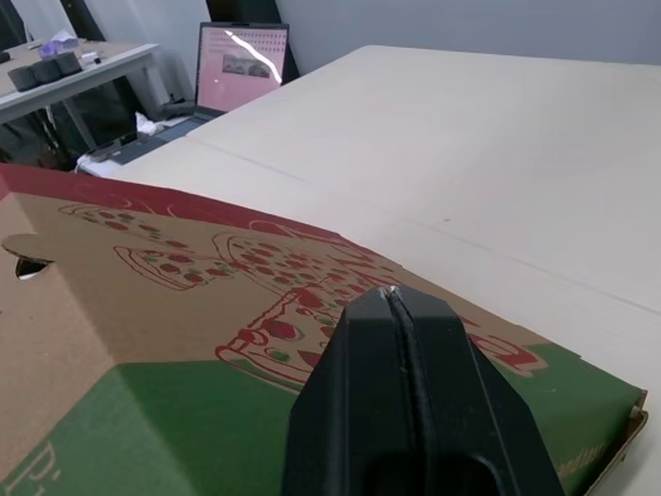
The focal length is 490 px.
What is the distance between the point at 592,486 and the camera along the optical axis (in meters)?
0.217

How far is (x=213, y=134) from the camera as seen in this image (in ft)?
2.452

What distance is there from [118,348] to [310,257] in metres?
0.136

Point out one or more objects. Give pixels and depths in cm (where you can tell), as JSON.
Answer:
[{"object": "pale table", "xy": [552, 165]}, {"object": "laptop", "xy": [244, 66]}, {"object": "pizza box lid", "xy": [173, 330], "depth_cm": 10.8}]

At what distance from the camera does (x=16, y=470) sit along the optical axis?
0.088m

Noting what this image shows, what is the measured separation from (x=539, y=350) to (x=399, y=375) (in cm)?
17.2

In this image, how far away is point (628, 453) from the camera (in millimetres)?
230

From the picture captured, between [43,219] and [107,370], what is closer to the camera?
[107,370]

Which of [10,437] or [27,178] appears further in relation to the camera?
[27,178]

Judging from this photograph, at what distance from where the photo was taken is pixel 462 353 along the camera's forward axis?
70 mm

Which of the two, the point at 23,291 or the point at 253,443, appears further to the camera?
the point at 23,291

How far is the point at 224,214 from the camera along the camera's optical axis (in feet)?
0.798

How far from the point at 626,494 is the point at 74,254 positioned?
0.811 feet

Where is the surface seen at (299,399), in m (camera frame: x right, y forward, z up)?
(-0.004, 0.069, -0.021)

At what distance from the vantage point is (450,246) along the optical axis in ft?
1.298

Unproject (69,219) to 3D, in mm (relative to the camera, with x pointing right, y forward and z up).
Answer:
(-87, 167, 9)

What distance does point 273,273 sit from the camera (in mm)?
177

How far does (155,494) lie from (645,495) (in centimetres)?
23.5
